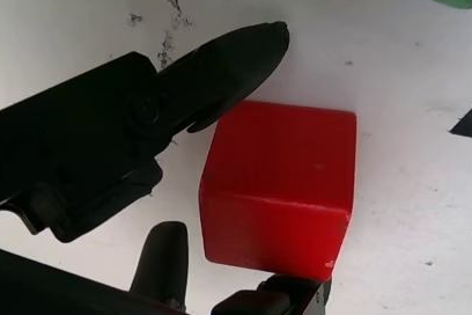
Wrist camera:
How wide do my fingers need to spread to hold the red block near (278,176), in meters?
Around 0.048 metres across.
what depth is the red block near (278,176) at
I need it in meters.
Depth: 0.148 metres.
